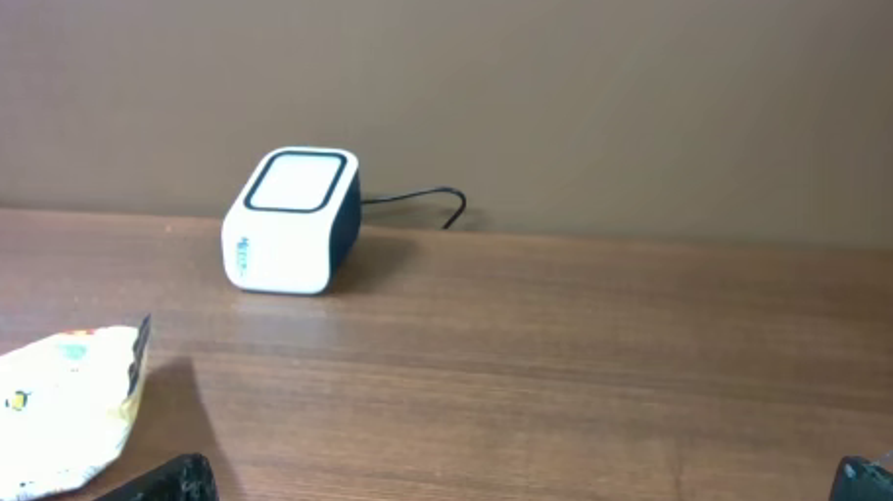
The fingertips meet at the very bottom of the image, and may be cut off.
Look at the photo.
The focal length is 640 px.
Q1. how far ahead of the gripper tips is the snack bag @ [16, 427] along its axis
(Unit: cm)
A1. 17.2 cm

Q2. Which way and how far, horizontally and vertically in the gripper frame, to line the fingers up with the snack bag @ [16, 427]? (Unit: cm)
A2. 25.0 cm to the left, then 13.6 cm down

